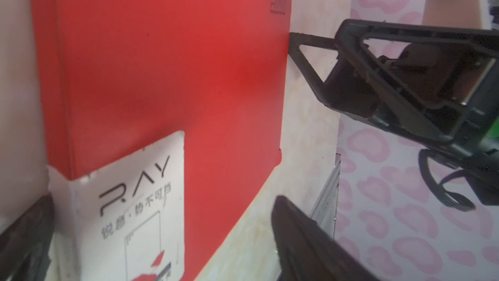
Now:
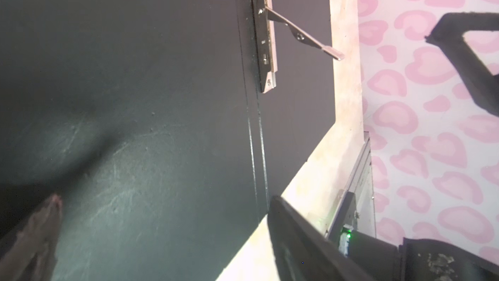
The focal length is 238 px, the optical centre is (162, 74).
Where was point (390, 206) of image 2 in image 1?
[350, 227]
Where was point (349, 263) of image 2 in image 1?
on the gripper
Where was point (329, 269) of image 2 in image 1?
on the gripper
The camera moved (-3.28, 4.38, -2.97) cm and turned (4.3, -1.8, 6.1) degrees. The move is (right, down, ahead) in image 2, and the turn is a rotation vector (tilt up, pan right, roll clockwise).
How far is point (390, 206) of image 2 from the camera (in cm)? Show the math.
Match in image 1: (350, 227)
Lens distortion: small, but non-square pixels can throw off triangulation
Depth ≈ 56.6 cm
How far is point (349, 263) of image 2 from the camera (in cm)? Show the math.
Match in image 1: it moves with the camera, so can't triangulate
Depth ≈ 6.2 cm
